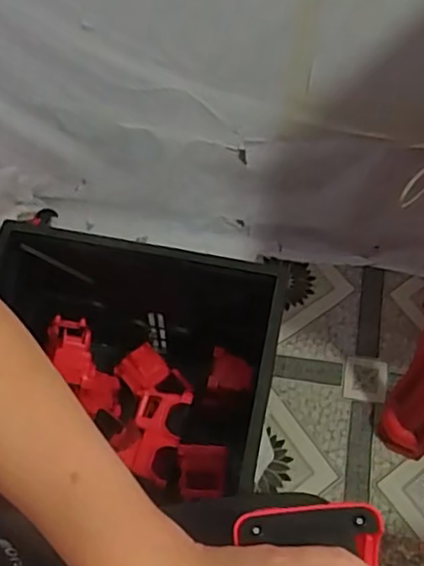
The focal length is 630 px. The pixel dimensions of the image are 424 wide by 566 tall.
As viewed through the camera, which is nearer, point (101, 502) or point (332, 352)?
point (101, 502)

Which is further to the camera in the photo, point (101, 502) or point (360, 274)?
point (360, 274)

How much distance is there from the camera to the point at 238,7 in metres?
1.006

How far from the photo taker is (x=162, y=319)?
1148 mm

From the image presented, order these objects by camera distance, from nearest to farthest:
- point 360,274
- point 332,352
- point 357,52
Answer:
1. point 357,52
2. point 332,352
3. point 360,274

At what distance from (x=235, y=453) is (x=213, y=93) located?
62.9 cm

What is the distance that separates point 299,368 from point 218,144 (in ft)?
1.524

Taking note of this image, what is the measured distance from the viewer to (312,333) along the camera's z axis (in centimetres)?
133.1

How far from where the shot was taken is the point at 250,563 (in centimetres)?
29.3

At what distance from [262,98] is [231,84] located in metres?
0.060

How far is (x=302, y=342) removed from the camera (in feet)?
4.287

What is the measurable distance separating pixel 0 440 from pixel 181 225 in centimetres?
116.8

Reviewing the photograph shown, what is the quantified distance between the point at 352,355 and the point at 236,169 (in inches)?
17.58

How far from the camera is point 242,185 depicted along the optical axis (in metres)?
1.347

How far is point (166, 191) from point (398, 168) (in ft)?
1.558

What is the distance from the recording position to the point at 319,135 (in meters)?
1.224

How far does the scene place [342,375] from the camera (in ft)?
4.133

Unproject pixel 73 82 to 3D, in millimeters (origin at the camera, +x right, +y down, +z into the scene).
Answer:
(-248, -354, 1210)

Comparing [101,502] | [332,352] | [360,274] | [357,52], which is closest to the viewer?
[101,502]

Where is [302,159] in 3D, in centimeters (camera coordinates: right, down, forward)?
(17.6, -23.4, 127.2)

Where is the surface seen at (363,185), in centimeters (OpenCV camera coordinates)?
(30.0, -18.8, 128.7)

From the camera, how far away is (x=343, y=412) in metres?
1.211

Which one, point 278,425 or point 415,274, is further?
point 415,274
